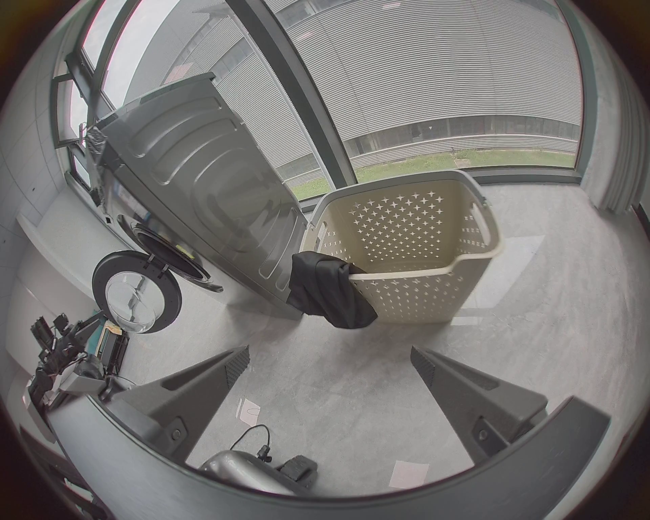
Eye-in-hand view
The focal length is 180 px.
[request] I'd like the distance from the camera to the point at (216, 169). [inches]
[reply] 14.9
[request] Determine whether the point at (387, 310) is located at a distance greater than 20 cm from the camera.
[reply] Yes
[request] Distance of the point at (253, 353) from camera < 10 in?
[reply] No
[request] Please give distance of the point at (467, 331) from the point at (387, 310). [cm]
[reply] 27.1
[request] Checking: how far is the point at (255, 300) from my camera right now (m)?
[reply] 0.563
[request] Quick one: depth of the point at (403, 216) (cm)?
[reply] 46.5
